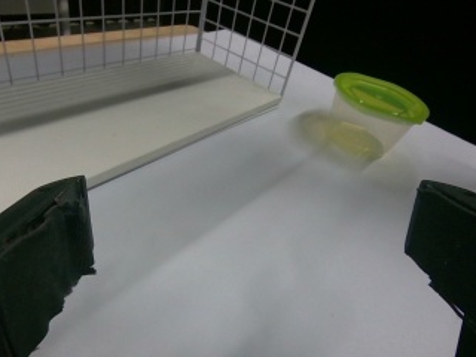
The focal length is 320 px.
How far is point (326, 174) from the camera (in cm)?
32.3
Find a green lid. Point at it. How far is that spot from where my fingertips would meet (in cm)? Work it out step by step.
Where the fingertips would meet: pixel (246, 200), depth ≈ 11.4 cm
Green lid: pixel (375, 95), depth ≈ 36.1 cm
Ahead = object depth − fingertip depth = 36.1 − 11.4 = 24.7 cm
Right of the fingertips ≈ 16.6 cm
Down from the fingertips ≈ -10.1 cm
Straight-line distance = √(ahead² + right² + down²) = √(24.7² + 16.6² + (-10.1)²) = 31.4 cm
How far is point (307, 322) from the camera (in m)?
0.197
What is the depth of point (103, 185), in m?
0.251
